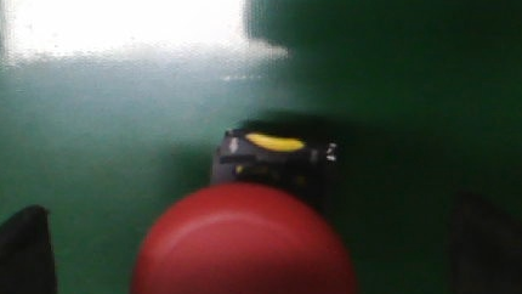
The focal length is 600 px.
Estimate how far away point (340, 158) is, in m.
0.171
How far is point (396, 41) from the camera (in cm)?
16.7
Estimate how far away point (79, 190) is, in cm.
18.2
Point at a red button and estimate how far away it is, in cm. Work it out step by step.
Pixel: (244, 280)
Endpoints: (132, 286), (356, 286)
Size in the image = 356 - 132 = 224 px
True size ≈ 4.5 cm
Depth = focal length * true size / size in the image = 600 * 4.5 / 224 = 12.1 cm
